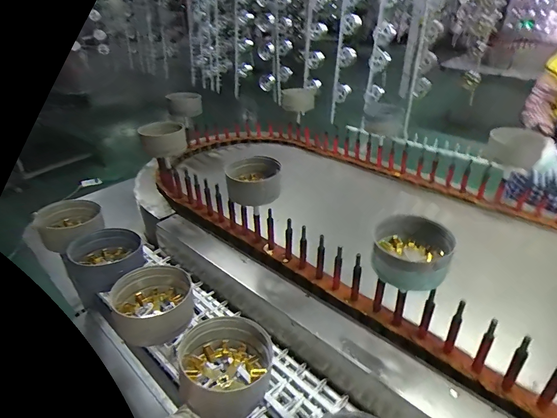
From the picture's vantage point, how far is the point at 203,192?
1030mm

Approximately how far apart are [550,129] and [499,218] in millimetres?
562

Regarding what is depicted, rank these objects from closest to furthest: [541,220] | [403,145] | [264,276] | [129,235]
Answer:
1. [129,235]
2. [264,276]
3. [541,220]
4. [403,145]

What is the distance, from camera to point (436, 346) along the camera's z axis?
0.682 m

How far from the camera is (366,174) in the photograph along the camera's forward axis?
4.699 feet

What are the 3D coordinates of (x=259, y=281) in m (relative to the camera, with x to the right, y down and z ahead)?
(-0.051, 0.201, 0.963)

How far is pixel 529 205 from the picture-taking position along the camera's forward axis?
1.076 m

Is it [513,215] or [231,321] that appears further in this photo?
[513,215]

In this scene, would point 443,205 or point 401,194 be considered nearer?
point 443,205

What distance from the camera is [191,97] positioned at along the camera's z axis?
142.4cm

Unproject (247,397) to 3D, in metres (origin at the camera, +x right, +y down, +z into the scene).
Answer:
(-0.042, 0.255, 0.471)

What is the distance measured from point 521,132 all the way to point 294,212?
2.867 feet

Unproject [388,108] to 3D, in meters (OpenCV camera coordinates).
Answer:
(0.754, -0.691, 2.388)

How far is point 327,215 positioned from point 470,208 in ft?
1.869

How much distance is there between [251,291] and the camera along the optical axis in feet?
3.181

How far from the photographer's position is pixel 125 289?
653mm

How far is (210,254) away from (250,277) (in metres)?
0.162

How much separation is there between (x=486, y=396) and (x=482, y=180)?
2.398ft

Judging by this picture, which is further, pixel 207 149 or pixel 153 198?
pixel 207 149

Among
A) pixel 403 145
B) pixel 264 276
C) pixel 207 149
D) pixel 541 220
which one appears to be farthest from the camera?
pixel 207 149

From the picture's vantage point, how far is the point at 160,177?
3.906 ft

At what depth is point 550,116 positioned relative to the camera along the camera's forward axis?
1324 mm

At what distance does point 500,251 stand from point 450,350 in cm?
44.6
